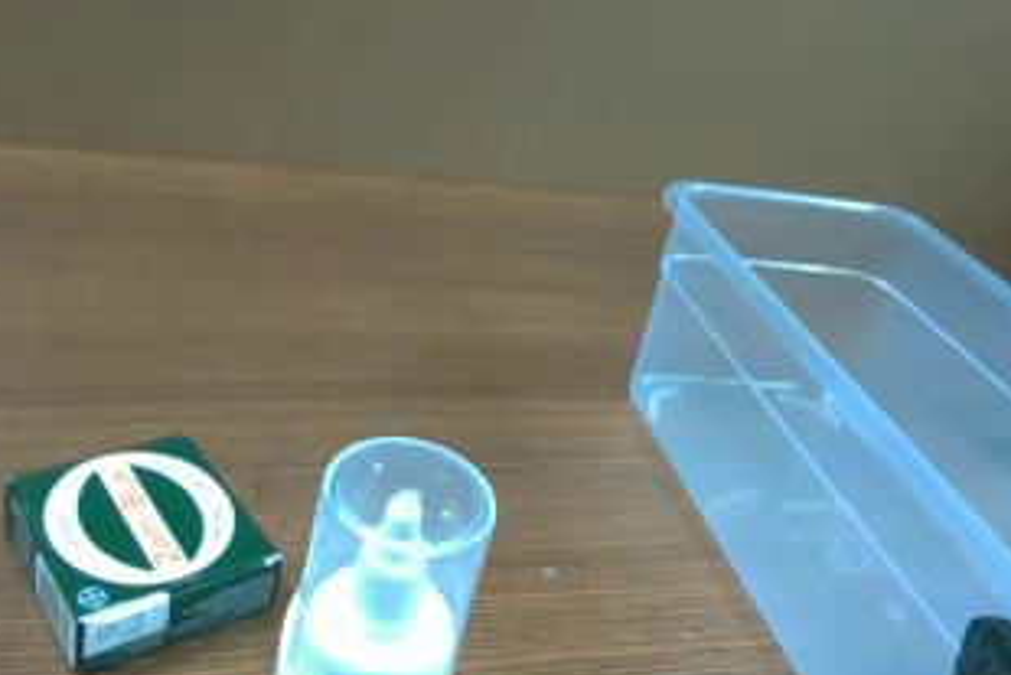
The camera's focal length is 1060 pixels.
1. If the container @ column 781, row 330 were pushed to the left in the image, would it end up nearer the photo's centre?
Yes
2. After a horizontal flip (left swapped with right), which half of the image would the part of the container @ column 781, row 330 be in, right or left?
Left
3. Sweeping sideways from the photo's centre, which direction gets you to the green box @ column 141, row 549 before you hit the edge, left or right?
Left
